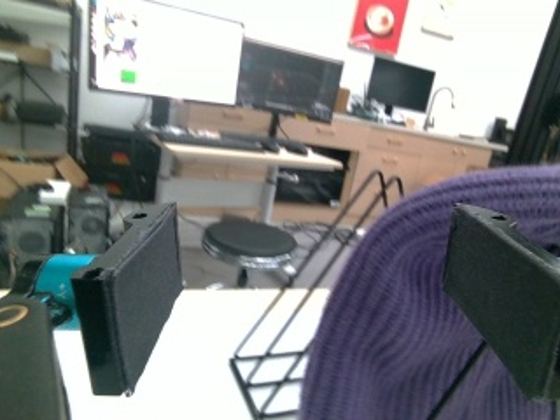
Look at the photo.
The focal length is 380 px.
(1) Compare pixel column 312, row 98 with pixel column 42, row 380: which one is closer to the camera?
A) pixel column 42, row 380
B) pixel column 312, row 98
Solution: A
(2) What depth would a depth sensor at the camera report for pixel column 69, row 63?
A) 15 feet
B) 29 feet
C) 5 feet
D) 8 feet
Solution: D
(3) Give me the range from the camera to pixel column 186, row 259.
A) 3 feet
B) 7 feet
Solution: B
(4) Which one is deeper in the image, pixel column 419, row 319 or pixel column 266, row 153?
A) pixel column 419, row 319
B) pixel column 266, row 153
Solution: B
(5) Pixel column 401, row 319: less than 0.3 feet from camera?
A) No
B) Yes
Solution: A
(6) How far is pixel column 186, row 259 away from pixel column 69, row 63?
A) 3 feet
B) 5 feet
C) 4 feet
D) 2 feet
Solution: B
